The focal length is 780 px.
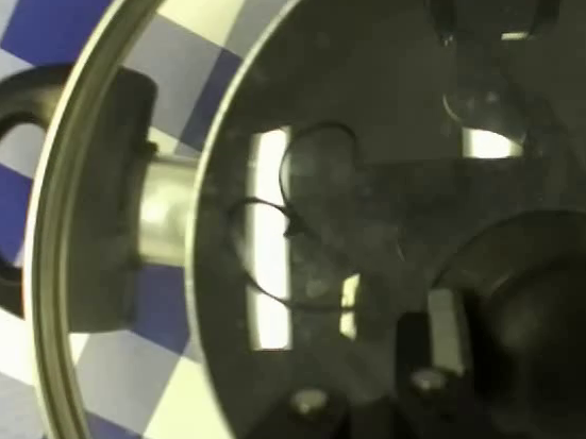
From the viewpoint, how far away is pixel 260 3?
1.081ft

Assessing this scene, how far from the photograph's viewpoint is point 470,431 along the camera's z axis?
0.11m

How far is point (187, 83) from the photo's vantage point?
0.34 metres

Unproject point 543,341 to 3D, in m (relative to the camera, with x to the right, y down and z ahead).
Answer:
(0.049, 0.024, 0.146)

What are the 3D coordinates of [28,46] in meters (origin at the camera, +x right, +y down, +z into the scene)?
(-0.106, -0.071, 0.347)

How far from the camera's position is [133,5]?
21.0 centimetres

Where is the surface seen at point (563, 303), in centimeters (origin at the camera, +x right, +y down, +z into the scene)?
(5.3, 1.6, 14.7)

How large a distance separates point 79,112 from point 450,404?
0.439 ft

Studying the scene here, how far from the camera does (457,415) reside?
113 millimetres

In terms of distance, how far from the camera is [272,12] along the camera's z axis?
0.33m

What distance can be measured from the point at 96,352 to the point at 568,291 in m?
0.27

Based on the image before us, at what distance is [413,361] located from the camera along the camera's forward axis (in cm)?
14.1

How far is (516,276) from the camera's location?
0.500 ft

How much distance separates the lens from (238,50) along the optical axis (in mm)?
334
